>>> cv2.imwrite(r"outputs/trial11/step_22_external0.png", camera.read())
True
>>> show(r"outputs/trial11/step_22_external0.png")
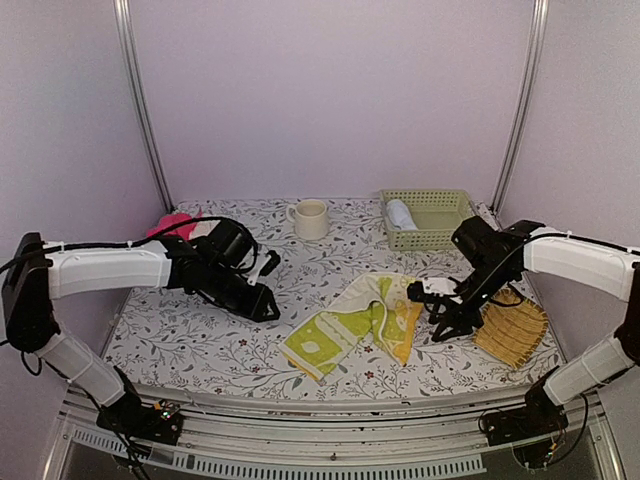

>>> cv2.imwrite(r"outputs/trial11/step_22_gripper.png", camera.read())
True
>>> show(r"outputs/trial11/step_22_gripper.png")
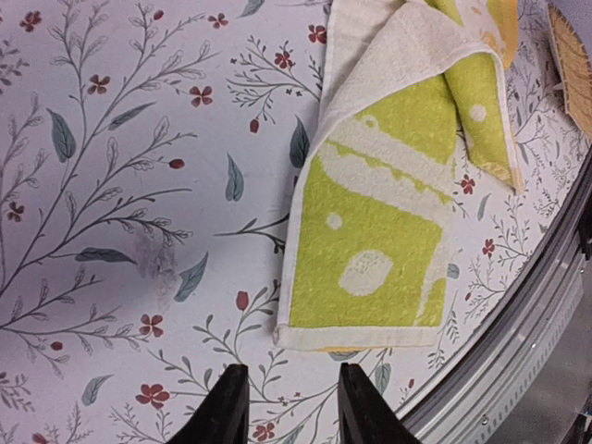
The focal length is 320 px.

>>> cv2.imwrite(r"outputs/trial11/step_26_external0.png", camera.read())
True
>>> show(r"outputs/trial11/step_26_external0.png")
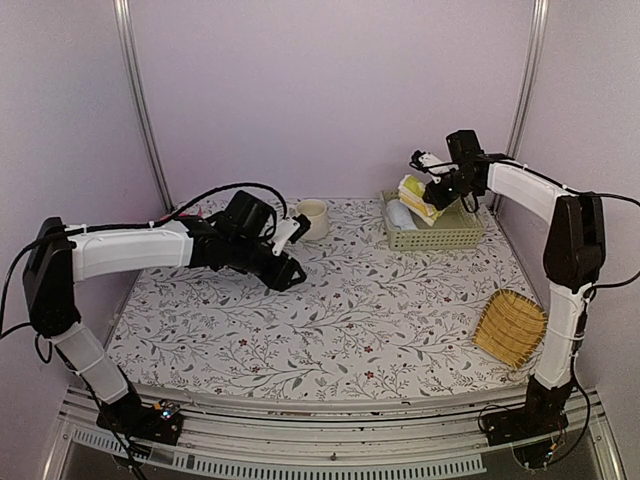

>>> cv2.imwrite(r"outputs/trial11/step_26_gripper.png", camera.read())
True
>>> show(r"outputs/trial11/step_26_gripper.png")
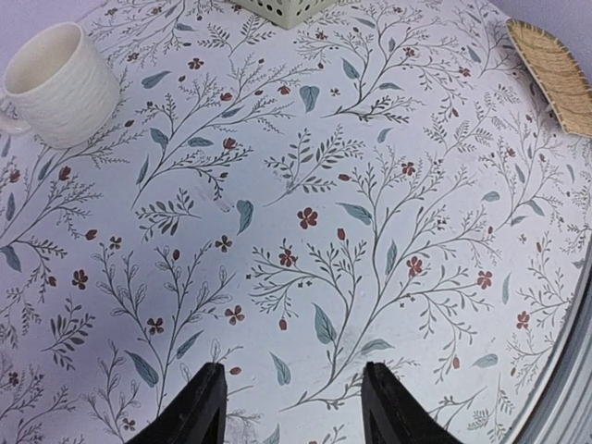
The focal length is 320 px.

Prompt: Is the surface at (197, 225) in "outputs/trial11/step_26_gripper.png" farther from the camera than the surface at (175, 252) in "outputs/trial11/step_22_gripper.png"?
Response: yes

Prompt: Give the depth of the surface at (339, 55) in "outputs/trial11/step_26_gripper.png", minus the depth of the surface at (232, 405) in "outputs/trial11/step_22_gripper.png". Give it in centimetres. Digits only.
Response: 23.4

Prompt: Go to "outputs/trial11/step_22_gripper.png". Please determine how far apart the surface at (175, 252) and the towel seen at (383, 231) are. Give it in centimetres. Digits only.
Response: 12.8

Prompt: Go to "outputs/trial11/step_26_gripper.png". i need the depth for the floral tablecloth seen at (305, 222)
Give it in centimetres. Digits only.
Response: 24.7

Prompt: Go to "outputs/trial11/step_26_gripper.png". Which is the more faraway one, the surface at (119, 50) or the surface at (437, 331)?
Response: surface at (119, 50)

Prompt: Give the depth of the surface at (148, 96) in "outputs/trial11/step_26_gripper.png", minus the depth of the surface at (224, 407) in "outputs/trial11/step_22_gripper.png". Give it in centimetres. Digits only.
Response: 20.7

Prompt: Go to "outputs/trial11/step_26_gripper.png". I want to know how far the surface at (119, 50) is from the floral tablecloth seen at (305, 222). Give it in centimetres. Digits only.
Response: 29.4

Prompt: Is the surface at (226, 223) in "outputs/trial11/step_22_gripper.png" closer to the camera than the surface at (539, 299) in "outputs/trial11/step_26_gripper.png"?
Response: yes

